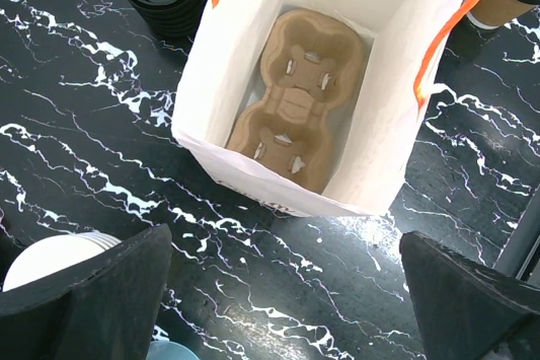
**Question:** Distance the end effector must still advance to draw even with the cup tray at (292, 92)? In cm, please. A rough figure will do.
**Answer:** 27 cm

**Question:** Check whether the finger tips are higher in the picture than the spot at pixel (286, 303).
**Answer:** yes

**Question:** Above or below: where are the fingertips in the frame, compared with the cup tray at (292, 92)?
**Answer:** below

